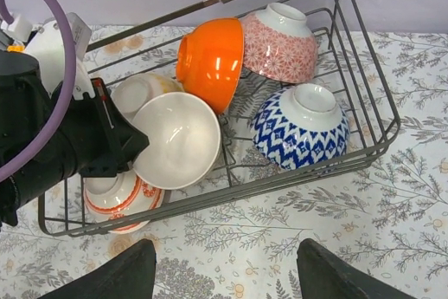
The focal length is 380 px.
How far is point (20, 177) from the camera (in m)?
0.289
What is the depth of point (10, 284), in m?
0.557
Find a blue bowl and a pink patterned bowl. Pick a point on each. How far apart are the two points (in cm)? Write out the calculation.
Blue bowl: pixel (298, 125), depth ≈ 38.2 cm
Pink patterned bowl: pixel (281, 47), depth ≈ 41.2 cm
Offset across the image ≈ 9.3 cm
Depth offset = 41.2 - 38.2 = 3.0 cm
Total distance = √(offset across the image² + depth offset²) = √(9.3² + 3.0²) = 9.8 cm
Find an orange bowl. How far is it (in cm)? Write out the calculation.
Pixel: (212, 47)
Edge pixels: (204, 100), (215, 19)
Span in the image = √((215 - 204)² + (100 - 19)²) = 82 px
Actual span ≈ 9.6 cm
Distance = focal length · actual span / span in the image = 380 · 9.6 / 82 = 44.5 cm
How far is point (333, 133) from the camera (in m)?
0.388
